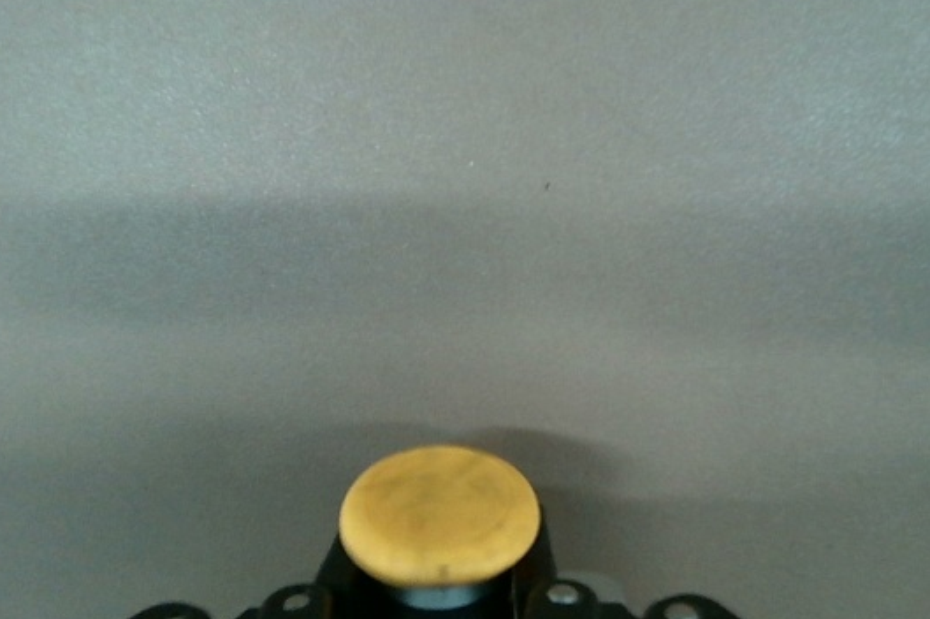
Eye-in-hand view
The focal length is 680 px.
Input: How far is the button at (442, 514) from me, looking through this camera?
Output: roughly 13 cm
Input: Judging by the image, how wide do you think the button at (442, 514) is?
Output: roughly 4 cm
